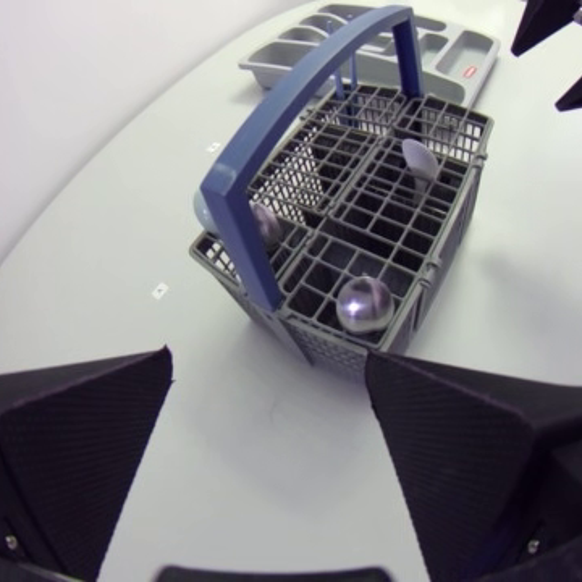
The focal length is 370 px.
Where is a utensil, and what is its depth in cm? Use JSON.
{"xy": [364, 306], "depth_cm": 17.5}
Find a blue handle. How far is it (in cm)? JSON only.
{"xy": [253, 143], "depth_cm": 14.6}
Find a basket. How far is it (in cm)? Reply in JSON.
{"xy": [369, 227], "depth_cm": 21.8}
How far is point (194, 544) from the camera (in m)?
0.242
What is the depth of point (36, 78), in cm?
47.0
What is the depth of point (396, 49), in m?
0.236
